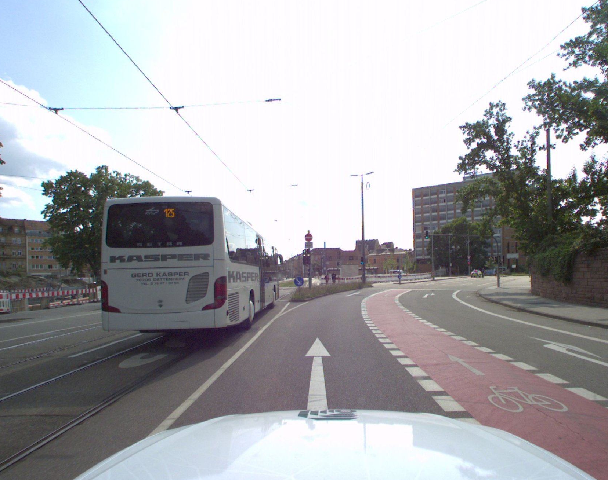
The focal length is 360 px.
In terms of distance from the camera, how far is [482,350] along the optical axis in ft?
22.4

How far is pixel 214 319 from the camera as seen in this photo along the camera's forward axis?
23.5 feet

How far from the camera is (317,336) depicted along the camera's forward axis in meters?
8.74

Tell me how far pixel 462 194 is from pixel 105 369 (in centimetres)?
3245

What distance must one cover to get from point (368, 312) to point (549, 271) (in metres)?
11.3

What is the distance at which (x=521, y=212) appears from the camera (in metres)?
30.3

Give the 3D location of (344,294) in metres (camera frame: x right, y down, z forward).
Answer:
(3.14, 4.17, 26.73)

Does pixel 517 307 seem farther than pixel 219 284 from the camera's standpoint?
Yes

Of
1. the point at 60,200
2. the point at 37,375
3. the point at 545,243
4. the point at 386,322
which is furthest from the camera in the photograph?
the point at 60,200

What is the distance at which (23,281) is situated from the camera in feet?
130

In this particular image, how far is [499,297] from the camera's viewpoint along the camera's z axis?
21272 millimetres

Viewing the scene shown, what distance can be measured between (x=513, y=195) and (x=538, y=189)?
4226 millimetres

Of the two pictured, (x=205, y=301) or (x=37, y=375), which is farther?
(x=205, y=301)

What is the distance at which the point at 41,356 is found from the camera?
7286 millimetres

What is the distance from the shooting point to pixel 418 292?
2822cm

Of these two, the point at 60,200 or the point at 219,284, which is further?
the point at 60,200

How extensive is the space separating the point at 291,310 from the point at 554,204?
1030 inches

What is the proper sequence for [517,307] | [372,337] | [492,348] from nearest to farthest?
[492,348]
[372,337]
[517,307]

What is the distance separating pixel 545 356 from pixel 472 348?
125cm

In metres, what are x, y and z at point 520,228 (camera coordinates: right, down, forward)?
(17.00, -0.83, 27.27)

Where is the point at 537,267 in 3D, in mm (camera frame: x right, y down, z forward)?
(13898, 1654, 20361)

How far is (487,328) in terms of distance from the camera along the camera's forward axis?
9.71 meters

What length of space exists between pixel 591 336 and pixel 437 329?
3.63m
